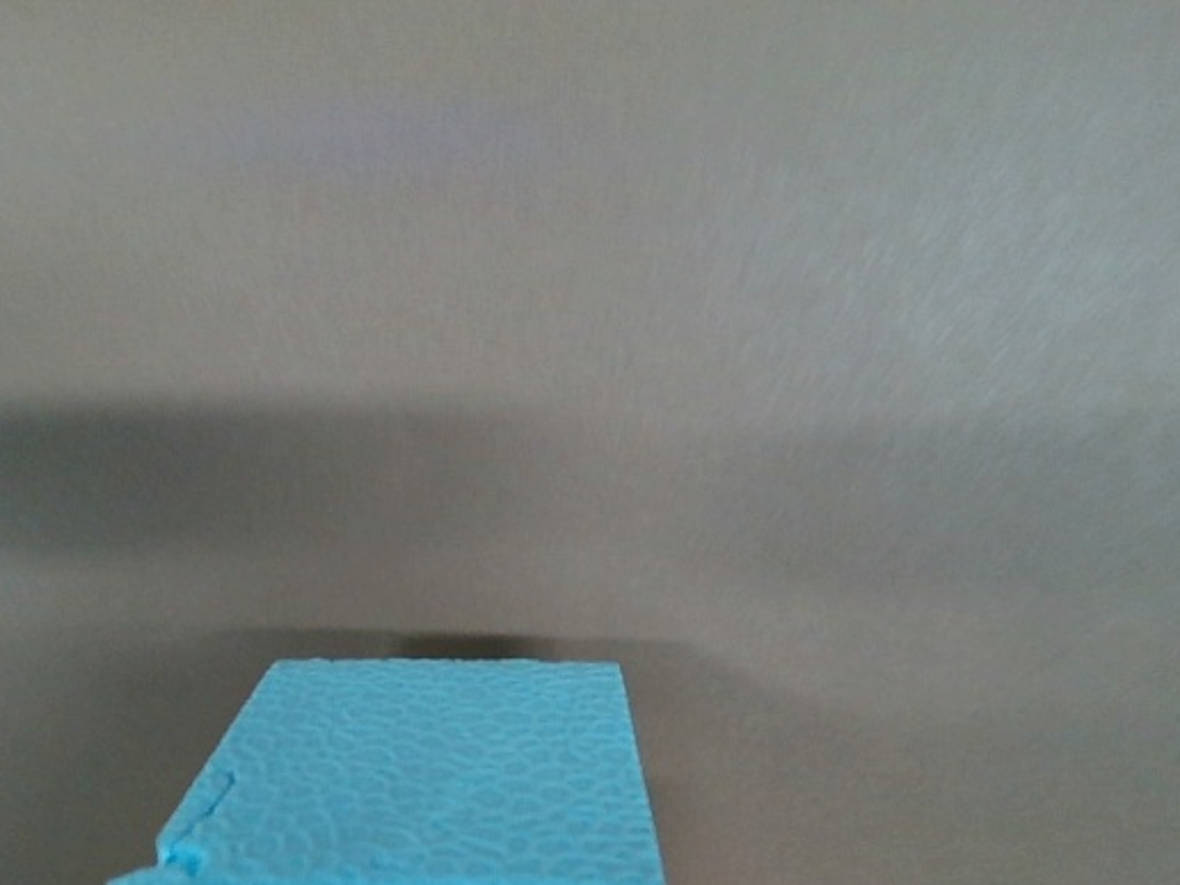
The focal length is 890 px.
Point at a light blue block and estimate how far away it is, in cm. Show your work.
Pixel: (405, 833)
Edges: (159, 851), (653, 832)
Size in pixels = √((653 − 159)² + (851 − 832)²) = 494 px
Real size ≈ 5.6 cm
Depth = focal length × real size ÷ size in pixels = 890 × 5.6 ÷ 494 = 10.1 cm
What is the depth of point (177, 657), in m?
0.190
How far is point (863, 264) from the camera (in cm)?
16.0
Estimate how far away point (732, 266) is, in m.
0.163
